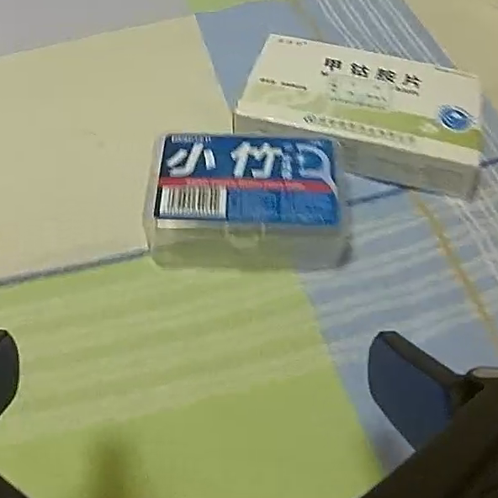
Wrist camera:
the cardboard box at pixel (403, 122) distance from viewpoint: 11.2 inches
